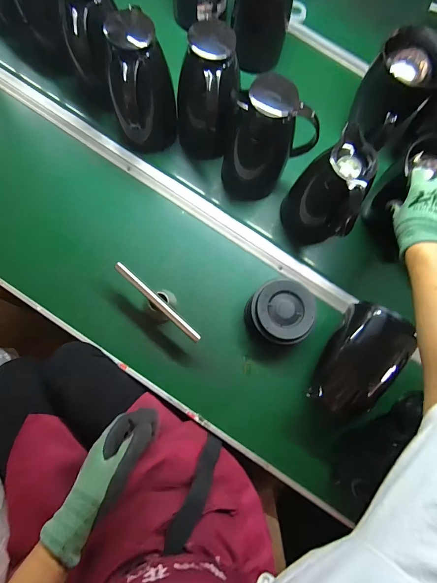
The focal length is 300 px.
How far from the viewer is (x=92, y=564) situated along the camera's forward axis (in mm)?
415

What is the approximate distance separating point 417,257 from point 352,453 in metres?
0.368

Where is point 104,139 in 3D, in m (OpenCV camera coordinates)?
(-0.246, -0.327, 0.658)

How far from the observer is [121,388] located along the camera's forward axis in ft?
1.780

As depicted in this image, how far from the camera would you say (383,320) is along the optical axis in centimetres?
51.5

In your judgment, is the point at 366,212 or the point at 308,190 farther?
the point at 366,212

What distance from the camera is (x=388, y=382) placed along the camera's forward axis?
523 mm

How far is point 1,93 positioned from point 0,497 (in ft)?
2.611

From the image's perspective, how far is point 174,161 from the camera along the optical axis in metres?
0.715

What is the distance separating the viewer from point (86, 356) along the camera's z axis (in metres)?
0.556

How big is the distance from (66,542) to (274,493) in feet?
1.468

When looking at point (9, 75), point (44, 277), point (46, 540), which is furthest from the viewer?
point (9, 75)

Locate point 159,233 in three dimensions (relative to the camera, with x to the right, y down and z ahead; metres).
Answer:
(-0.121, -0.120, 0.627)

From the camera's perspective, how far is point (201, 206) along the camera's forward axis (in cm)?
65.9

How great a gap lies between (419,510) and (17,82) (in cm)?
100.6

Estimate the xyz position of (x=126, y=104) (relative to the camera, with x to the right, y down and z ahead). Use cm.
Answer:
(-15.3, -31.0, 50.5)

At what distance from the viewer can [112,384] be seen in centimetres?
54.2

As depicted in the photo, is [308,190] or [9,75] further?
[9,75]

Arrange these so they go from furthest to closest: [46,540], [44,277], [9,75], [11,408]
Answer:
[9,75] → [44,277] → [11,408] → [46,540]

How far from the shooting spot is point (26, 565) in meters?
0.321

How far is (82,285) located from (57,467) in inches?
12.87

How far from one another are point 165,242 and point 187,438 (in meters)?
0.376

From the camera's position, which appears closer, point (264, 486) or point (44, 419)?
point (44, 419)
